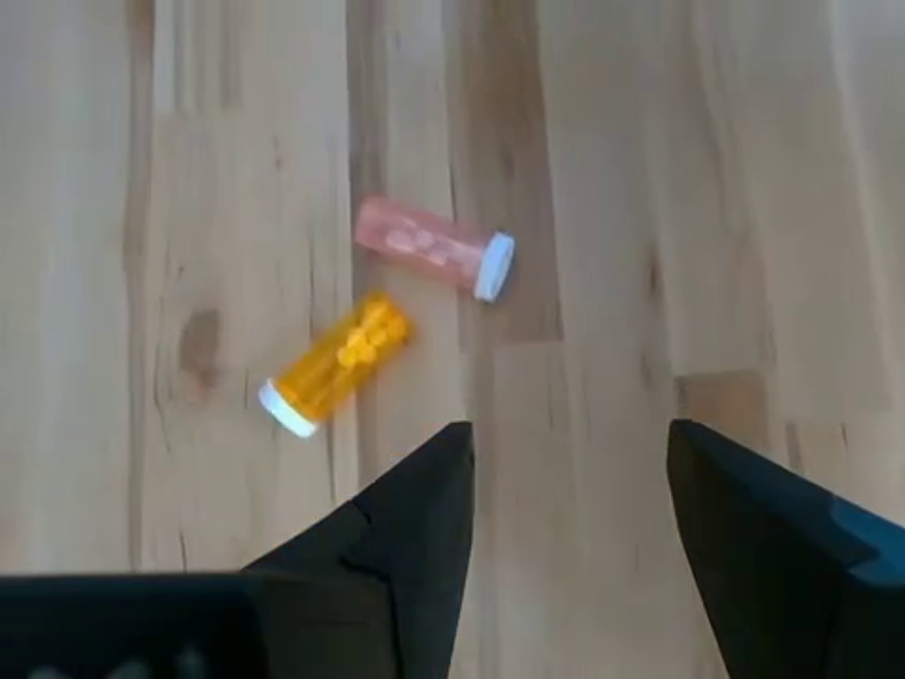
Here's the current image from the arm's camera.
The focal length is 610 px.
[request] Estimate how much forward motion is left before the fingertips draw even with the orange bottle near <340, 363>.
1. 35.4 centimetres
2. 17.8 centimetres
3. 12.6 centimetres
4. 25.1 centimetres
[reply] 3.
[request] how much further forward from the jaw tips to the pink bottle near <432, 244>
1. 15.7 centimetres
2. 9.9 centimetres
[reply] 1.
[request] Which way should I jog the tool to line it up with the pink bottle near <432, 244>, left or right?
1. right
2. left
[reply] 2.
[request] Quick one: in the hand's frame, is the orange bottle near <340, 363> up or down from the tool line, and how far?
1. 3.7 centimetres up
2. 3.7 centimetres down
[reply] 2.
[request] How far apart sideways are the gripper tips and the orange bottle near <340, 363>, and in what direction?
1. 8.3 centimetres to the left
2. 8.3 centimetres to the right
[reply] 1.
